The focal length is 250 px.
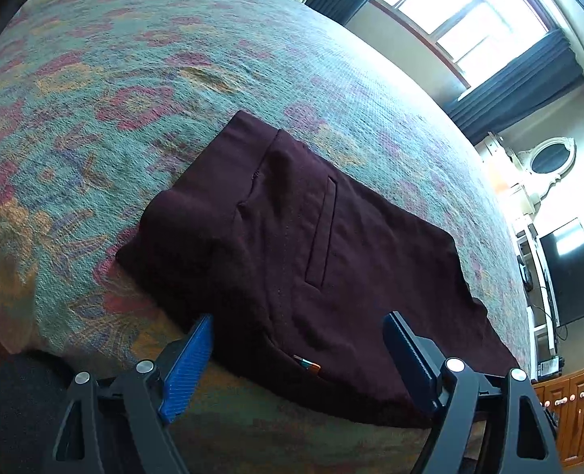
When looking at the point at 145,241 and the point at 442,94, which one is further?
the point at 442,94

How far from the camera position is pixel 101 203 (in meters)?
0.118

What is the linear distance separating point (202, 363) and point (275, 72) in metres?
0.354

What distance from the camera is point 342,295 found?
155mm

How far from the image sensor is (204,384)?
10.6 cm

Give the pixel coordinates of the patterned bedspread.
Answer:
[137, 101]

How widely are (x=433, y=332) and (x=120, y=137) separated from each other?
323 millimetres

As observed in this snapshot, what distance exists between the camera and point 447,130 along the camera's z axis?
0.854m

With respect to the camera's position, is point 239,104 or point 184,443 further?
point 239,104

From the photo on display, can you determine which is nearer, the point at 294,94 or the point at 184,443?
the point at 184,443

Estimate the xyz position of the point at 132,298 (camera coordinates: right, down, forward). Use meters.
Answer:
(-0.084, 0.031, 0.107)

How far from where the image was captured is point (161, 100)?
174mm

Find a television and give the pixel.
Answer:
(572,270)

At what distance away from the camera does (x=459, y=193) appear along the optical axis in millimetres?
499

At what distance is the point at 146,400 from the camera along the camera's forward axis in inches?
1.94

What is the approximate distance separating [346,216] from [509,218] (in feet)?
7.895

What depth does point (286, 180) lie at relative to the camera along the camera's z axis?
168 millimetres

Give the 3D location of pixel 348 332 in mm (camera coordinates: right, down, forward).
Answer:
(34, 58, 140)

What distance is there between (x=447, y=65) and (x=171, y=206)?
131.50 inches

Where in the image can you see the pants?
(365, 316)
